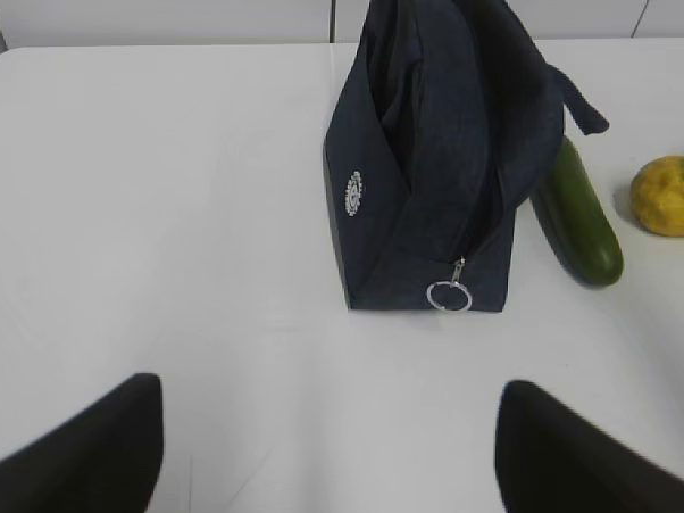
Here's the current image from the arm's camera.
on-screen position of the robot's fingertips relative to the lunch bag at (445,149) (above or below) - below
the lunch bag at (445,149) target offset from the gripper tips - 5.5 cm right, 2.8 cm up, 16.4 cm forward
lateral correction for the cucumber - 16.2 cm right
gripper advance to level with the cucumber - 24.4 cm
